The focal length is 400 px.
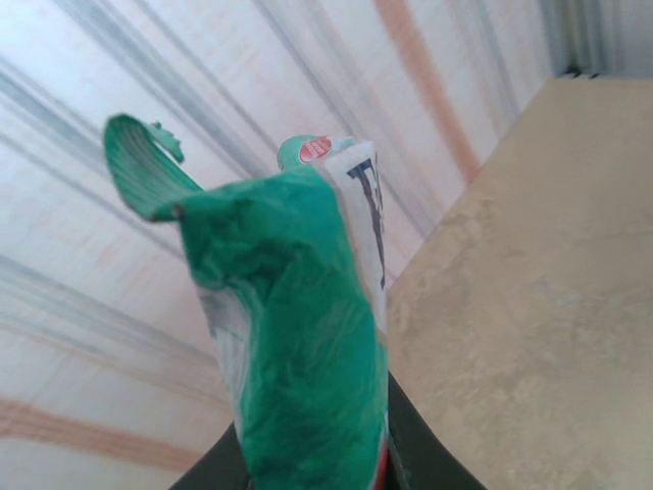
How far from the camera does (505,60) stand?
0.63 m

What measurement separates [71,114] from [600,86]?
0.75 metres

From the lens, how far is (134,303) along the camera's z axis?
427mm

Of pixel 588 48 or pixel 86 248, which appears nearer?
pixel 86 248

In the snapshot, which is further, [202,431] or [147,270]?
[202,431]

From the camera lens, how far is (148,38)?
351mm

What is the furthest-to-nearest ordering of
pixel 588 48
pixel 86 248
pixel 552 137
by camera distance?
pixel 588 48 → pixel 552 137 → pixel 86 248

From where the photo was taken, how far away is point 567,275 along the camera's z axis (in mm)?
514

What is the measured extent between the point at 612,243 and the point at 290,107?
0.44 metres

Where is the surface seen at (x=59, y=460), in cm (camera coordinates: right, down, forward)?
(-29.3, 24.3, 43.8)

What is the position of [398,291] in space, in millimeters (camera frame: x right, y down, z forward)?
(124, 80, 649)

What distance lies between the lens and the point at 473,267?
0.59 metres

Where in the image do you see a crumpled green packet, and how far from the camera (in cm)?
(297, 338), 5.5 cm

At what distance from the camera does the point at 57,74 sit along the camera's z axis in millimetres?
324

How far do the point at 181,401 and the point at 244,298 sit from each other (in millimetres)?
517

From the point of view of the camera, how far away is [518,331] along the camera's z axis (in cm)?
51.1

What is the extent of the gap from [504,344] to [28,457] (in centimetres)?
56.4

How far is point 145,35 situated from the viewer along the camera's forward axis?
0.35 m
